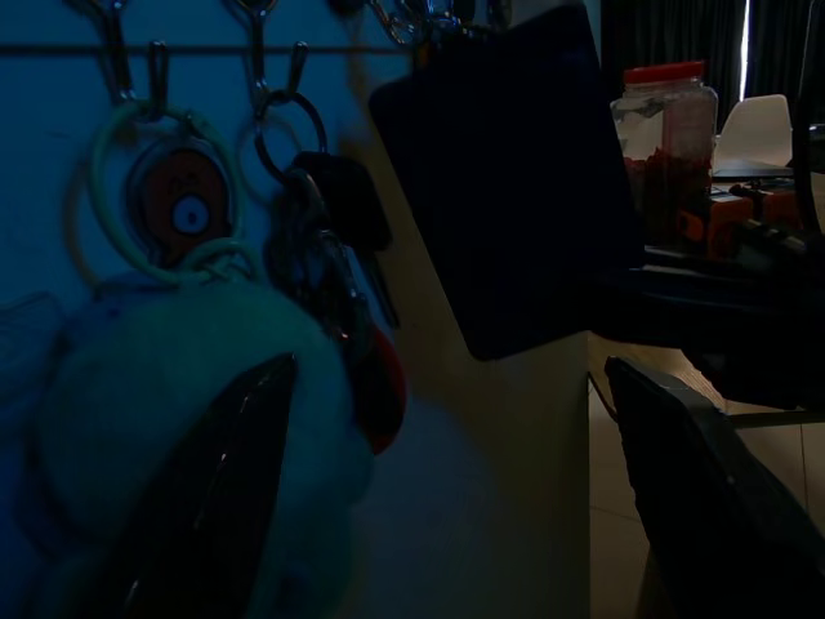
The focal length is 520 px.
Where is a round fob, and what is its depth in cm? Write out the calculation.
Pixel: (181, 206)
Edges: (151, 148), (201, 243)
Apparent size = √((201 − 151)² + (243 − 148)²) = 107 px
Physical size ≈ 2.3 cm
Distance from the camera = focal length × physical size ÷ apparent size = 520 × 2.3 ÷ 107 = 11.2 cm
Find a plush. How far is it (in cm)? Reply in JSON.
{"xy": [154, 412], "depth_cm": 9.0}
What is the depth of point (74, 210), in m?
0.10
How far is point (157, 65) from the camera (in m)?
0.11
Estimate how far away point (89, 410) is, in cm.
8.8
